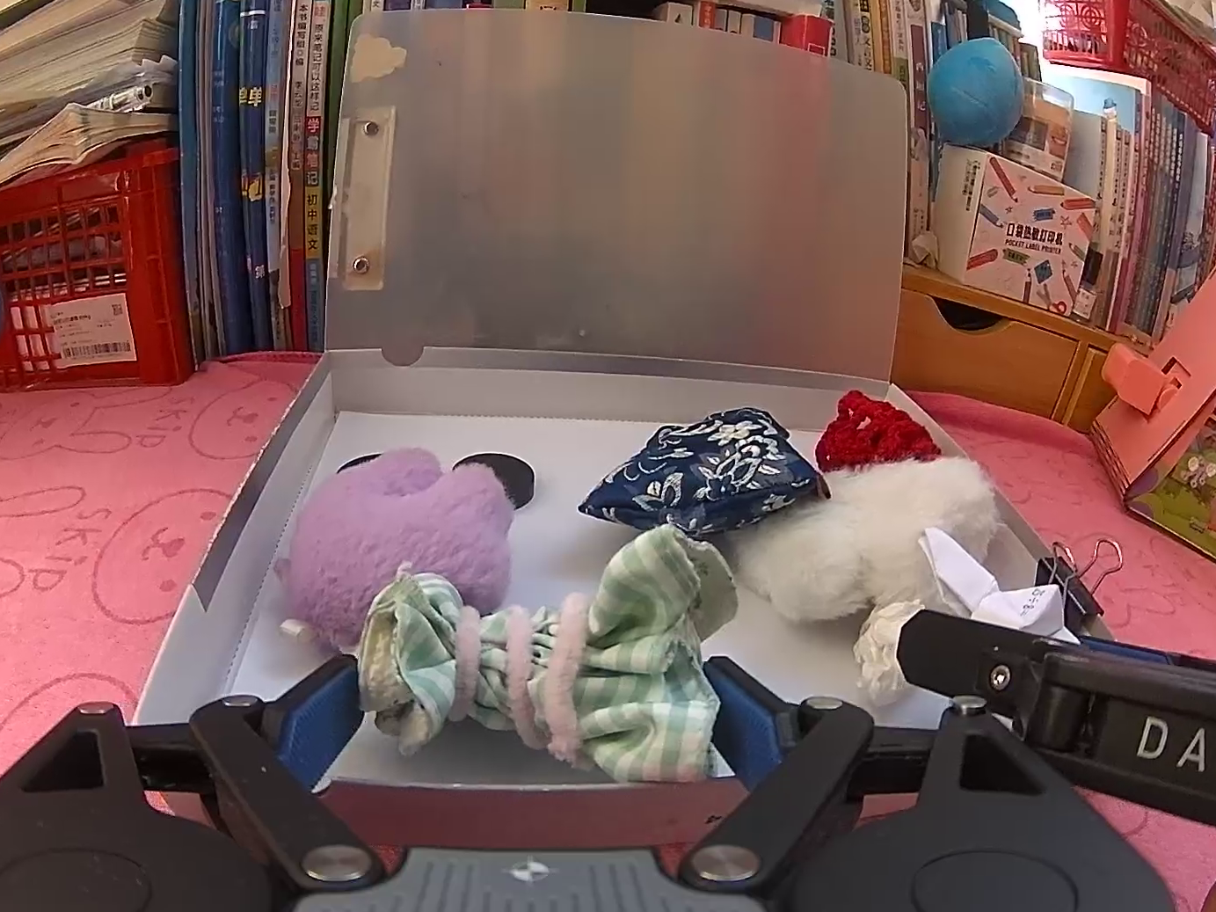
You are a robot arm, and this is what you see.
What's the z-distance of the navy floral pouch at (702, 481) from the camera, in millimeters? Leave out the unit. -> 214
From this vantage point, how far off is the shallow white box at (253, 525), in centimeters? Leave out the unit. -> 20.1
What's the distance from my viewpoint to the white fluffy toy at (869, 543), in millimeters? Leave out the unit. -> 186
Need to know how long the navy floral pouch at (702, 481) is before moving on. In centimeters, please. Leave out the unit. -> 7.5
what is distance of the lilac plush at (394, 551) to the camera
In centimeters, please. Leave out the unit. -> 17.2
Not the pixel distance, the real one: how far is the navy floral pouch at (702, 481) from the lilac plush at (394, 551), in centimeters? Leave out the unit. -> 10.4
